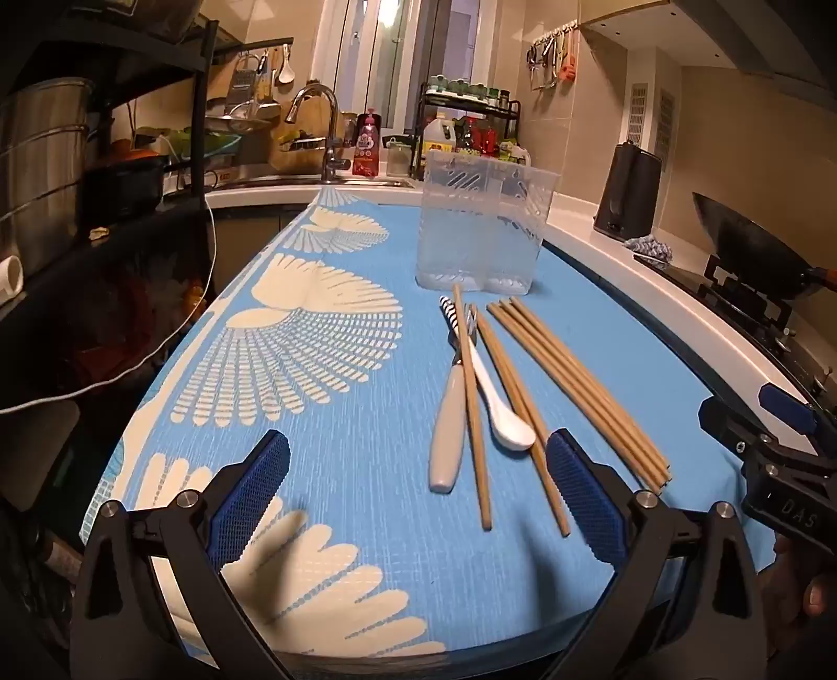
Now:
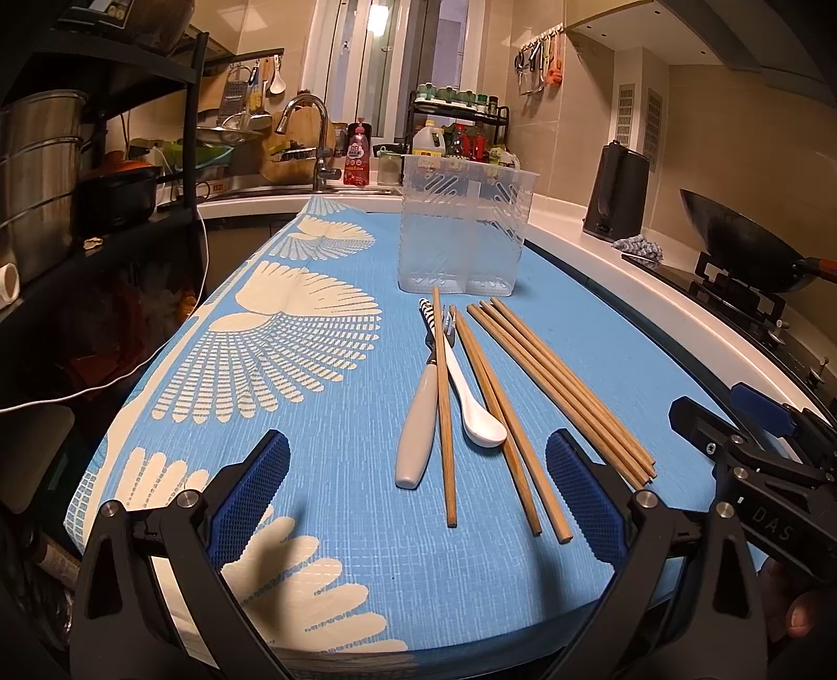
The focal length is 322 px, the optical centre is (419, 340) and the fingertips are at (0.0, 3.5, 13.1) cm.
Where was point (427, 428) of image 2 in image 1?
[457, 431]
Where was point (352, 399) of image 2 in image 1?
[380, 400]
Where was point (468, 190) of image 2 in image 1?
[489, 187]
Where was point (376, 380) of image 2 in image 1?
[402, 380]
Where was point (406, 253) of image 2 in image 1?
[426, 249]
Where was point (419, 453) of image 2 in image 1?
[452, 457]
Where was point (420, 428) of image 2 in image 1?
[451, 430]
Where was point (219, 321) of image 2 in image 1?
[236, 317]
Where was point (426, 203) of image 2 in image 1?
[449, 198]
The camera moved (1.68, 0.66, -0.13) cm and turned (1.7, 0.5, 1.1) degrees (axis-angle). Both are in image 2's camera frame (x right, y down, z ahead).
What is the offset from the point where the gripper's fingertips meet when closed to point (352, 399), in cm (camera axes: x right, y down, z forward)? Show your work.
In image 1: (380, 400)
Lens distortion: small
Without the rotation = (380, 400) rotated by (-1.7, -0.5, -1.1) degrees = (378, 411)
Disparity in x = 378 − 352 = 26 px
Pixels from centre = 378 − 419 = -41 px
Depth = (focal length × move right − pixels from centre × move ahead) ÷ disparity = (322 × 1.68 − (-41) × (-0.13)) ÷ 26 = (540.96 − 5.33) ÷ 26 = 535.63 ÷ 26 = 20.6 cm
Right of the camera ≈ -4.4 cm
Down from the camera ≈ 3.9 cm
Offset = (right, down, depth) − fingertips = (-4.4, 3.9, 20.6) − (0.0, 3.5, 13.1) = (-4.4, 0.4, 7.5) cm
Between the fingers? no
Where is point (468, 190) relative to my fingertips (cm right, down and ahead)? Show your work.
In image 1: (489, 187)
Lens distortion: too large to triangulate
Depth ≈ 30.9 cm
Right of the camera ≈ 5.2 cm
Down from the camera ≈ -15.7 cm
Offset = (right, down, depth) − fingertips = (5.2, -15.7, 30.9) − (0.0, 3.5, 13.1) = (5.2, -19.2, 17.8) cm
Between the fingers? no
